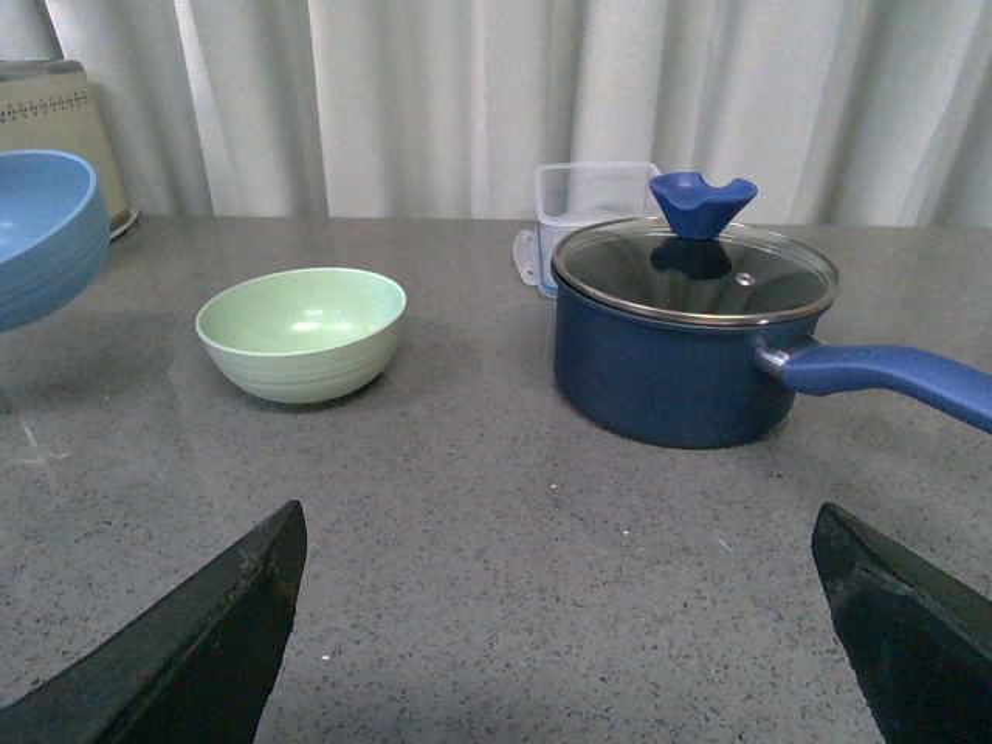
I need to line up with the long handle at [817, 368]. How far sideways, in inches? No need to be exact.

right 6 in

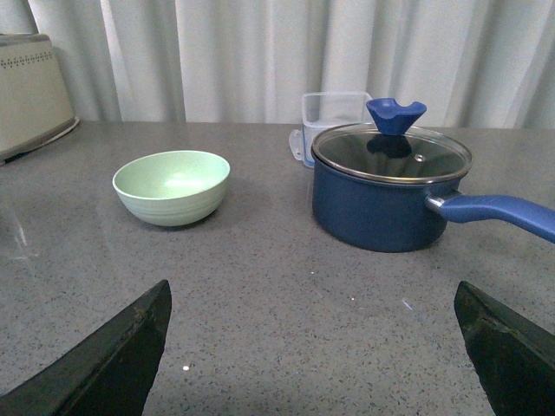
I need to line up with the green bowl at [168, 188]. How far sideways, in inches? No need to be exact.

left 6 in

